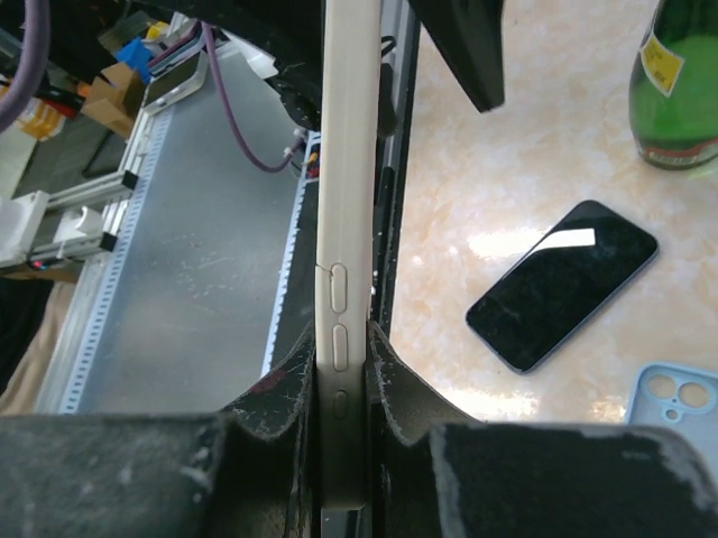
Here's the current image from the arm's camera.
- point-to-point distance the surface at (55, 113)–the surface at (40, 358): 3.39 m.
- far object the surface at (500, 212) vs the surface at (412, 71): The surface at (412, 71).
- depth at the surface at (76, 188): 0.83 m.
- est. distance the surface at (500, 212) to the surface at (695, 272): 0.15 m.
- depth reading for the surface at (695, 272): 0.31 m.
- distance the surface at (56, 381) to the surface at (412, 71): 0.69 m.
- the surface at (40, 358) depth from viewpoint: 0.84 m.
